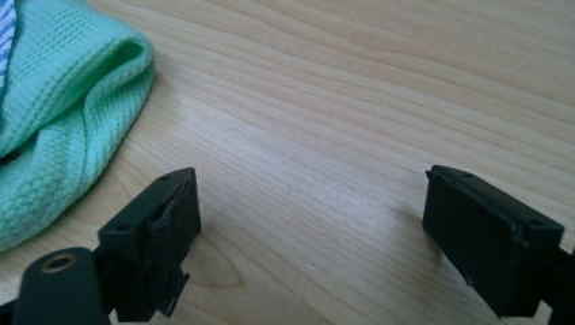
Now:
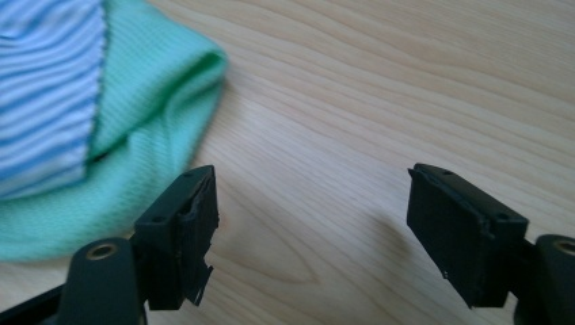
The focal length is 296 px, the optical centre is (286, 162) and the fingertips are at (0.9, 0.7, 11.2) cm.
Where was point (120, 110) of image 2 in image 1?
[25, 105]
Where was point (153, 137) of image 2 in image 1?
[68, 134]
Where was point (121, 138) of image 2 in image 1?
[30, 137]
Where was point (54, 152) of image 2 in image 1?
out of view
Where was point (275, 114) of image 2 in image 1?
[209, 107]
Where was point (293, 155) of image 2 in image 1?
[226, 149]
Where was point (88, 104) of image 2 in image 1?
out of view
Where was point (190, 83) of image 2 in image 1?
[111, 75]
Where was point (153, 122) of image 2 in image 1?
[69, 118]
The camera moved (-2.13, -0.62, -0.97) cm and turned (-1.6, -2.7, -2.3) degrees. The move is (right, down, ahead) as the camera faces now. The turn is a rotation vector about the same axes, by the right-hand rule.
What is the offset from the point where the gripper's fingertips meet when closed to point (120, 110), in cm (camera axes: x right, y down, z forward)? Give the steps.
In image 1: (25, 105)
Lens distortion: small
Corrected for the turn = (25, 105) rotated by (1.6, 2.7, 2.3) degrees = (50, 89)
Shift in x = 50 - 120 = -70 px
Pixels from centre = 50 - 286 = -236 px
Depth = (focal length × move right - pixels from centre × move ahead) / shift = (296 × (-2.13) - (-236) × (-0.97)) / (-70) = (-630.48 - 228.92) / (-70) = -859.4 / (-70) = 12.3 cm
Right of the camera = (x - centre x) × depth / focal length = (120 - 286) × 12.3 / 296 = -6.9 cm
Down from the camera = (y - centre y) × depth / focal length = (110 - 162) × 12.3 / 296 = -2.2 cm
From the fingertips = (right, down, depth) - fingertips = (-6.9, -2.2, 12.3) - (0.9, 0.7, 11.2) = (-7.8, -2.9, 1.1) cm
Between the fingers? no
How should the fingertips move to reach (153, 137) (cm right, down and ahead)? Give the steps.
In image 1: (68, 134)
Lens distortion: small
Corrected for the turn = (68, 134) rotated by (1.6, 2.7, 2.3) degrees = (90, 118)
Shift in x = 90 - 153 = -63 px
Pixels from centre = 90 - 286 = -196 px
Depth = (focal length × move right - pixels from centre × move ahead) / shift = (296 × (-2.13) - (-196) × (-0.97)) / (-63) = (-630.48 - 190.12) / (-63) = -820.6 / (-63) = 13.0 cm
Right of the camera = (x - centre x) × depth / focal length = (153 - 286) × 13.0 / 296 = -5.8 cm
Down from the camera = (y - centre y) × depth / focal length = (137 - 162) × 13.0 / 296 = -1.1 cm
From the fingertips = (right, down, depth) - fingertips = (-5.8, -1.1, 13.0) - (0.9, 0.7, 11.2) = (-6.7, -1.8, 1.8) cm
Between the fingers? no
